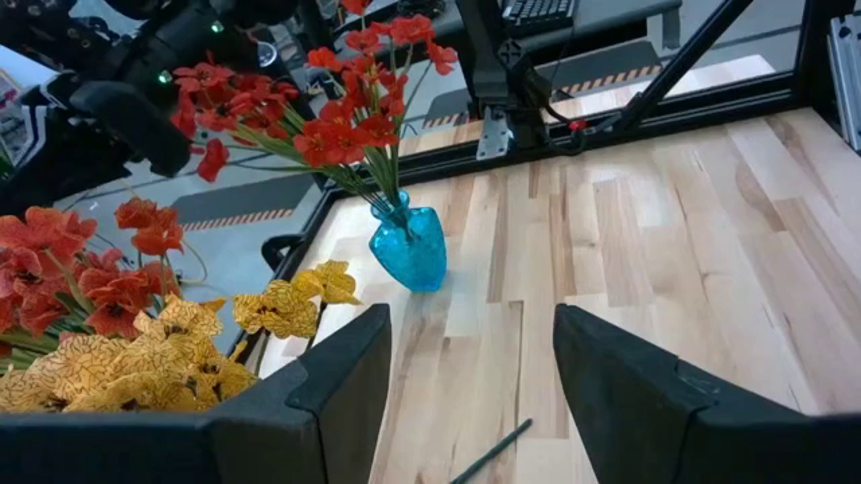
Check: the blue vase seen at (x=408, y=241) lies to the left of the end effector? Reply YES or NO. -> YES
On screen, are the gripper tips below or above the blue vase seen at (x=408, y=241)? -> below
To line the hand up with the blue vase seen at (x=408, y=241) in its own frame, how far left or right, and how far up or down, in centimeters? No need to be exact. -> 4 centimeters left, 11 centimeters down
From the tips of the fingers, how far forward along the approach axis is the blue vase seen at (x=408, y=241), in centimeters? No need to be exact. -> 38 centimeters
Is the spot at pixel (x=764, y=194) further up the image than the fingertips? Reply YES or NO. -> YES
